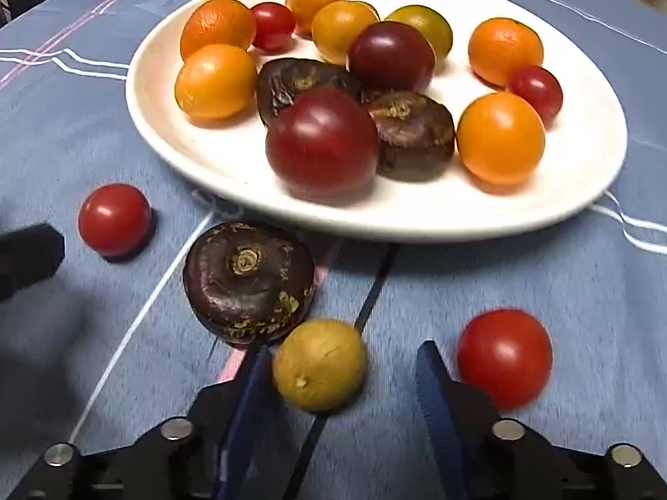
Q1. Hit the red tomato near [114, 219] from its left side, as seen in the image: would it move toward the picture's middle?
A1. yes

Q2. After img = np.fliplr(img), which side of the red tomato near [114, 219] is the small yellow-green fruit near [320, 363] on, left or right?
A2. left

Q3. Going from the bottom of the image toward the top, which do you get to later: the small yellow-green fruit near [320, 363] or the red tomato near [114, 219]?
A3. the red tomato

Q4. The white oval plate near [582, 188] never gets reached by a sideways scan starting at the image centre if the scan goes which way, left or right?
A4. left

